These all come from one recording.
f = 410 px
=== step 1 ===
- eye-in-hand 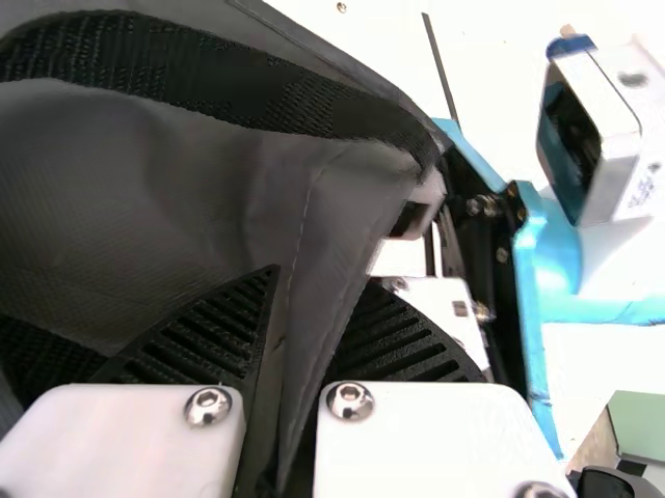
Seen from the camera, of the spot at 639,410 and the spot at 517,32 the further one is the spot at 639,410.
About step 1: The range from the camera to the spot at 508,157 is 0.640 m.
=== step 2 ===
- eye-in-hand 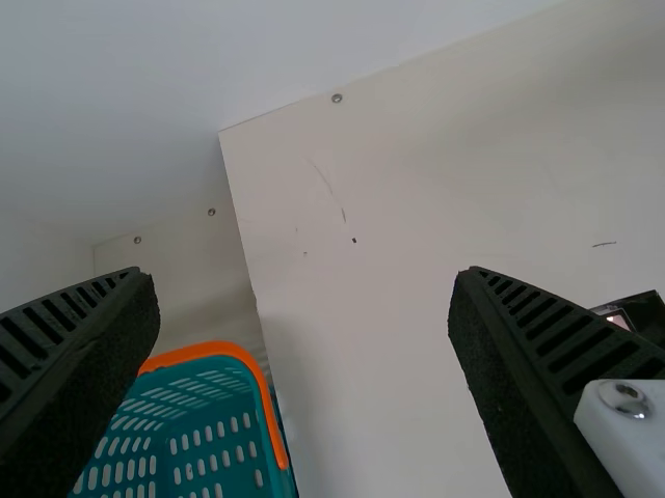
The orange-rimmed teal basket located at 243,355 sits 0.381 m from the camera.
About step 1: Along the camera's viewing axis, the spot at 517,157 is 0.660 m out.
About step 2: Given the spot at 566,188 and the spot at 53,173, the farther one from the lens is the spot at 53,173.
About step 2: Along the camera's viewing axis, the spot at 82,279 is 0.662 m out.
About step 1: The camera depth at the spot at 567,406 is 0.635 m.
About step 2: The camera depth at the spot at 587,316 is 0.083 m.
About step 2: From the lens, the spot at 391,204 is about 0.471 m away.
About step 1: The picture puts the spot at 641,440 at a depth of 2.102 m.
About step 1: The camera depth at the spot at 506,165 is 0.631 m.
